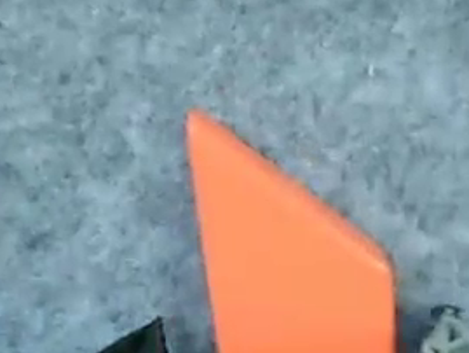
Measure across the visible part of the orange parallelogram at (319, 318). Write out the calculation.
Physical size ≈ 2.6 cm
Edge pixels: (215, 333), (393, 309)
Apparent size = sqrt((393 - 215)^2 + (333 - 309)^2) = 180 px
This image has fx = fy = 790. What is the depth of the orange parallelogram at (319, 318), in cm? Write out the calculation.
Distance from the camera = focal length * physical size / apparent size = 790 * 2.6 / 180 = 11.4 cm
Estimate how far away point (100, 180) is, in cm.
11.1
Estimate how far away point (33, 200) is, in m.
0.112
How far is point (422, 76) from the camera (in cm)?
10.4
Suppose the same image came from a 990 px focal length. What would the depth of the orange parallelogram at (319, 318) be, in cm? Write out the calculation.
Distance from the camera = focal length * physical size / apparent size = 990 * 2.6 / 180 = 14.3 cm
